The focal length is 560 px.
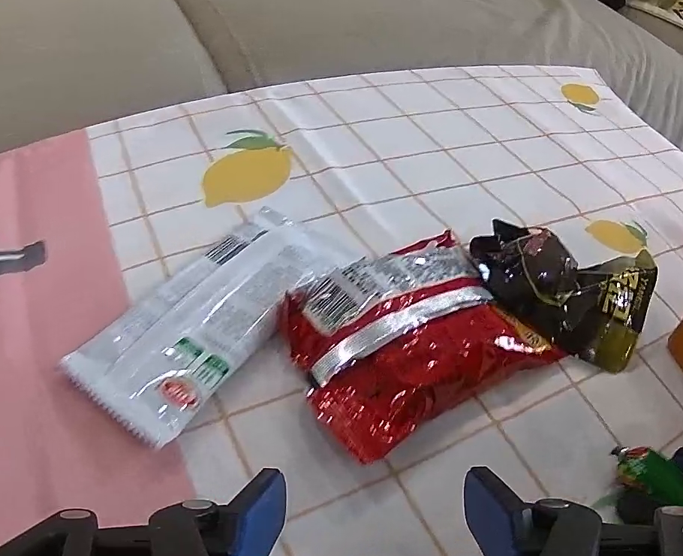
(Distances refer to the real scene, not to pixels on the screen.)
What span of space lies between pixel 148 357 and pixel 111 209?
0.392 feet

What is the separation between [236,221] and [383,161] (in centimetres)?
10.8

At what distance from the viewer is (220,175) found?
0.326 m

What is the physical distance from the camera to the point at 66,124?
1.216 feet

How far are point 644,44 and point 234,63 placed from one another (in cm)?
59.8

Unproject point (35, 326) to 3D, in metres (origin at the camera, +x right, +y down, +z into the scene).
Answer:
(-0.144, 0.019, 0.235)

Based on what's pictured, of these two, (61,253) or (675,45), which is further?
(675,45)

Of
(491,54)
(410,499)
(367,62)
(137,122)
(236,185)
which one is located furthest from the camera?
(491,54)

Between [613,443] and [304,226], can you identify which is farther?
[304,226]

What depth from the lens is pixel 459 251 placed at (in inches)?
10.29

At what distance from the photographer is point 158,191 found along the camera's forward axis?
31.1 cm

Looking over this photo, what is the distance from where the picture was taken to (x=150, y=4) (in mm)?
553

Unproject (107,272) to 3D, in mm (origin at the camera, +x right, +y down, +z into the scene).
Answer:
(-116, -5, 263)

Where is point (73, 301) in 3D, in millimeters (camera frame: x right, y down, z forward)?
(-129, 8, 247)

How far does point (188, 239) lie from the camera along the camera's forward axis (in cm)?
28.4

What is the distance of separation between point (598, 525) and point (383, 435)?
0.380 ft

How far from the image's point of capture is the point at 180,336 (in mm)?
225

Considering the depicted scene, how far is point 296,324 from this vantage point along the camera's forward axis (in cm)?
23.0

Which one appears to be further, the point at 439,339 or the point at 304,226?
the point at 304,226

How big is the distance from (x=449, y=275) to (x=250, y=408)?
0.103 metres

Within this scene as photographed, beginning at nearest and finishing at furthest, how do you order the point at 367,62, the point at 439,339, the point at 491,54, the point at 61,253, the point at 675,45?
1. the point at 439,339
2. the point at 61,253
3. the point at 367,62
4. the point at 491,54
5. the point at 675,45

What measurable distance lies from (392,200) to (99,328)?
175 millimetres

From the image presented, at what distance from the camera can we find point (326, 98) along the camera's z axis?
406 mm
